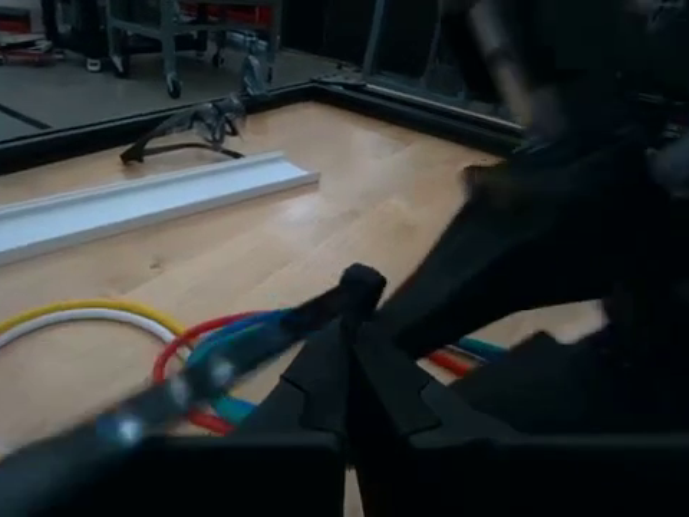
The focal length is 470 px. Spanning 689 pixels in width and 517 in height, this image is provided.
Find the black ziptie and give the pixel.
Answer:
(273,338)

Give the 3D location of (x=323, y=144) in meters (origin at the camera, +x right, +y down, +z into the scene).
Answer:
(-0.023, -0.119, 0.486)

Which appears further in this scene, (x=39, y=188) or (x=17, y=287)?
(x=39, y=188)

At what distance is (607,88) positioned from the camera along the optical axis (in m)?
0.119

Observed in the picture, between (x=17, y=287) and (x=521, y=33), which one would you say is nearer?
(x=521, y=33)

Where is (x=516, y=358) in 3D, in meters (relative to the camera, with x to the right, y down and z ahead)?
(0.055, 0.032, 0.154)

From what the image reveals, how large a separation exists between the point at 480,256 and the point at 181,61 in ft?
14.175

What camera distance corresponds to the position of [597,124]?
0.121 m

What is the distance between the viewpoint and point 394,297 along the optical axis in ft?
0.448

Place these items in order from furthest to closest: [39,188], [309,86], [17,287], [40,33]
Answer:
[40,33]
[309,86]
[39,188]
[17,287]

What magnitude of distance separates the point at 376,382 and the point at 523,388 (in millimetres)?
80

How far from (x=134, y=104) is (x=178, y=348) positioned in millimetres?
3095

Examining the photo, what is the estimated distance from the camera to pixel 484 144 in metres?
0.549

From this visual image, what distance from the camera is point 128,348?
0.201m

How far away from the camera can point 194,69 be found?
12.209ft

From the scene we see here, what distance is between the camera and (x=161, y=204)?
314 mm

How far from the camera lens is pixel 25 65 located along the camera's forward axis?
10.365 ft

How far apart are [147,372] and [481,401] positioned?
0.135 m
